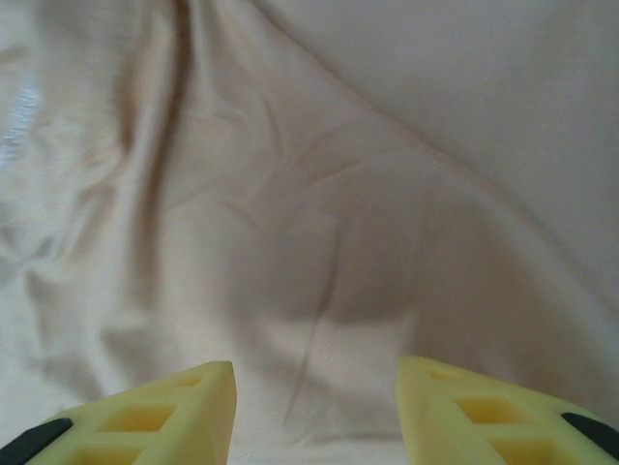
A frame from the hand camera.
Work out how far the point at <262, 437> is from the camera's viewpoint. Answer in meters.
~0.12 meters
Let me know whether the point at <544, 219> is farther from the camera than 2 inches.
Yes
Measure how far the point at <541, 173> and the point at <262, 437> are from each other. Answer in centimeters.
~11 centimeters
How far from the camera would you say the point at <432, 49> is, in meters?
~0.09 meters
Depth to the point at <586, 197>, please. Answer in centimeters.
~9 centimeters
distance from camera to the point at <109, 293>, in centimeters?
~13 centimeters
